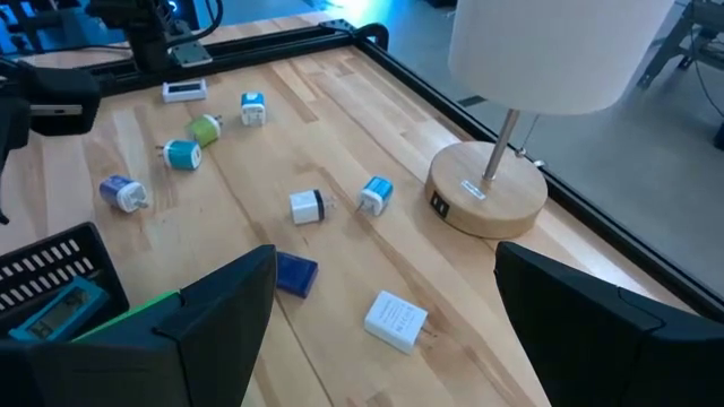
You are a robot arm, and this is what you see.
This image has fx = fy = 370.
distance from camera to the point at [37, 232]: 384 mm
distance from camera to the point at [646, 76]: 2676 mm
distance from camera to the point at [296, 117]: 560 mm
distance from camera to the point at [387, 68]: 682 mm
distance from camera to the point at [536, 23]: 253 mm
